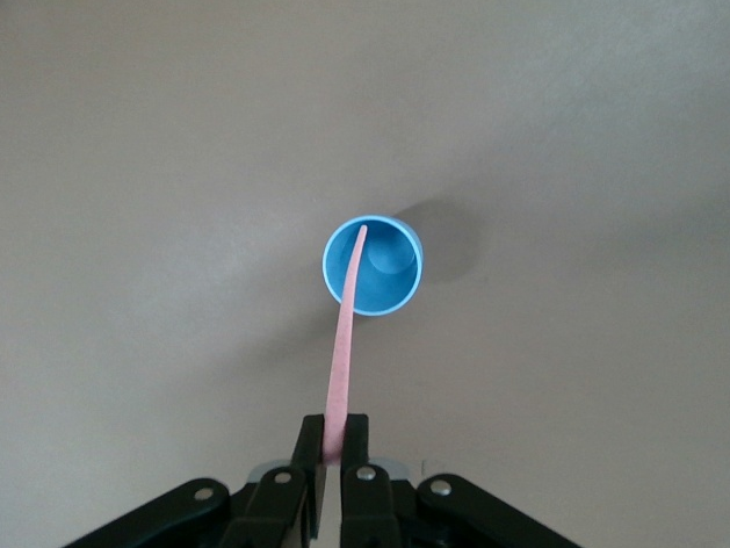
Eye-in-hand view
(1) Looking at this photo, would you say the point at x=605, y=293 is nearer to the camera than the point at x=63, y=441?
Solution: Yes
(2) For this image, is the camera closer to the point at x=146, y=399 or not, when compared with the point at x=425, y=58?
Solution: No
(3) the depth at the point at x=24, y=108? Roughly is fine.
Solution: About 50 centimetres
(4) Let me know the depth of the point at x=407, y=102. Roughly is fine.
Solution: About 42 centimetres
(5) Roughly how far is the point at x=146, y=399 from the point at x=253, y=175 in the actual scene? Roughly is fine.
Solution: About 31 centimetres
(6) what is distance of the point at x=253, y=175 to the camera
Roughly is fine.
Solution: About 46 centimetres
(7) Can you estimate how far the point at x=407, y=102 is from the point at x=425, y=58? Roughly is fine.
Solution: About 4 centimetres
